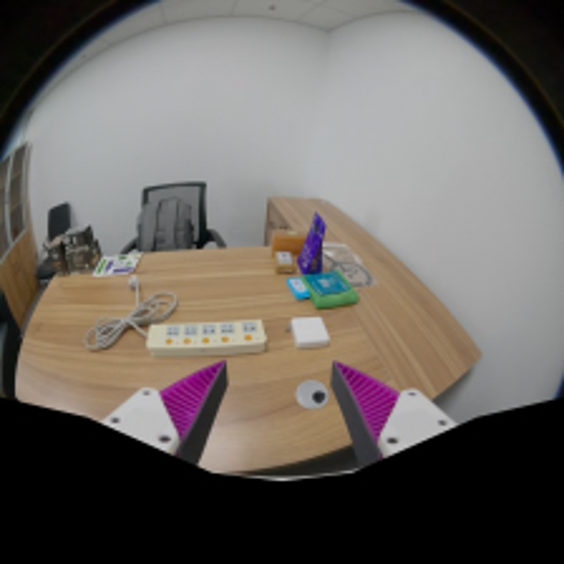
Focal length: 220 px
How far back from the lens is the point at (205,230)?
The distance between the lens and the point at (205,230) is 49.1 inches.

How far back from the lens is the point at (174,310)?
The distance between the lens and the point at (174,310) is 20.8 inches.

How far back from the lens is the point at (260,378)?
The distance between the lens and the point at (260,378) is 16.3 inches.

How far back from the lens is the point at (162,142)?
The distance between the lens and the point at (162,142) is 48.6 inches.

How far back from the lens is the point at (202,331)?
The distance between the lens and the point at (202,331) is 17.7 inches.

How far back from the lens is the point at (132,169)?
The distance between the lens and the point at (132,169) is 49.8 inches.

